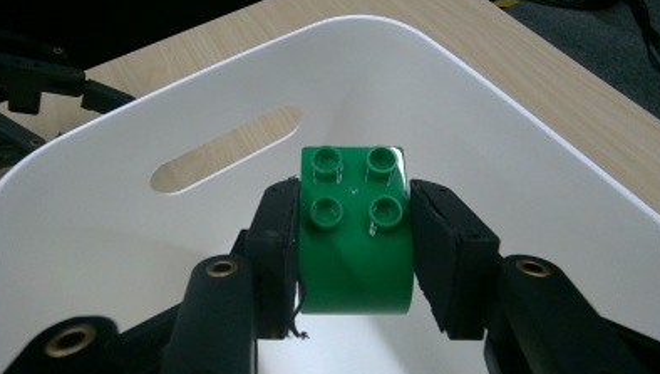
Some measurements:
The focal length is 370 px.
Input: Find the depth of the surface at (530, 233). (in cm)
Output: ~15.7cm
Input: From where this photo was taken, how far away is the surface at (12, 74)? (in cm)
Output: ~23.1cm
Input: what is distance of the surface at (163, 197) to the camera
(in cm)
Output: ~18.1cm
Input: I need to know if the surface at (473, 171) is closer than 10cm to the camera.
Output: No
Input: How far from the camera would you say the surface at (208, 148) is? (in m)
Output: ~0.311m
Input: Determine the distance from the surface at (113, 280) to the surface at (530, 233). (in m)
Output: ~0.189m
